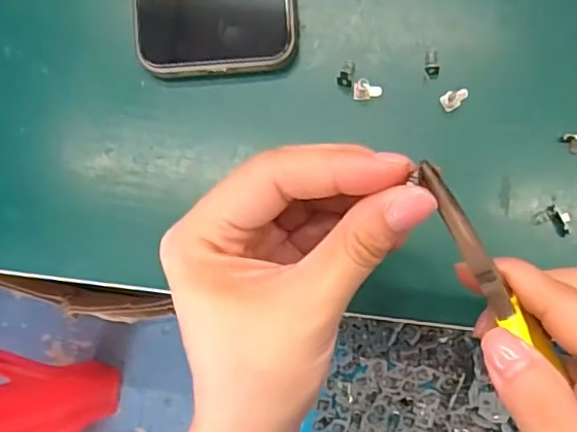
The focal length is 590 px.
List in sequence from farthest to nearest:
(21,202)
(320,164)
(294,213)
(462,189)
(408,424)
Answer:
(408,424), (21,202), (462,189), (294,213), (320,164)

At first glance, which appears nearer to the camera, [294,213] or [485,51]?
[294,213]

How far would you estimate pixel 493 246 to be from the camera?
0.927 feet

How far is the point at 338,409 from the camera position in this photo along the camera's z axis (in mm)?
402

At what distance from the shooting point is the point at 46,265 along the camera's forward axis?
315mm

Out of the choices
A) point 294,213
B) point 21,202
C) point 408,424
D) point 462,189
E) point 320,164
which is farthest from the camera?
point 408,424

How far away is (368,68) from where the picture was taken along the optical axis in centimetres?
30.3

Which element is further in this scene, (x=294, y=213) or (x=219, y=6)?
(x=219, y=6)

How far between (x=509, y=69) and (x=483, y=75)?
0.013 meters

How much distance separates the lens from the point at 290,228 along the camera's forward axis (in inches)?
9.22

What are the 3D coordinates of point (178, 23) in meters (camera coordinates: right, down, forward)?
(-0.050, -0.089, 0.302)

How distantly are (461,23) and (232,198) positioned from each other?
0.170 metres

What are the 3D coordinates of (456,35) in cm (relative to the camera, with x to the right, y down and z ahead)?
(8.4, -8.7, 29.8)

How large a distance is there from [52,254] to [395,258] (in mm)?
172

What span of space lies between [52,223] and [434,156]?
0.194m

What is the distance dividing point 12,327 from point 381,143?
959 millimetres

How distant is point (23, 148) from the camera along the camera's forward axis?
324 millimetres

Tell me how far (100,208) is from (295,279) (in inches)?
6.06

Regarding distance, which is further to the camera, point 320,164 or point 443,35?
point 443,35

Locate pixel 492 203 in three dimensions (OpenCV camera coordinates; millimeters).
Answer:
(101, -6, 285)

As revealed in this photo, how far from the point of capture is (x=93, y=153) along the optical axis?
0.318 meters

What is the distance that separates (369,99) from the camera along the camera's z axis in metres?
0.302

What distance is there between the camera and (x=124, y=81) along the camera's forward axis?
1.058 ft
